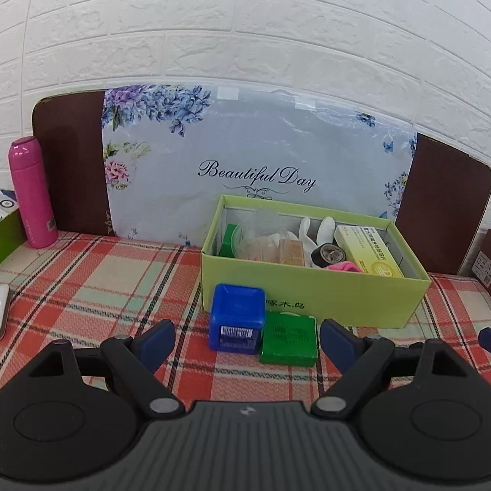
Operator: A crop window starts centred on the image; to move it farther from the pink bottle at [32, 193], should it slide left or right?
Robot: right
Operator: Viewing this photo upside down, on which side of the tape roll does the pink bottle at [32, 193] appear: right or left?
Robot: right
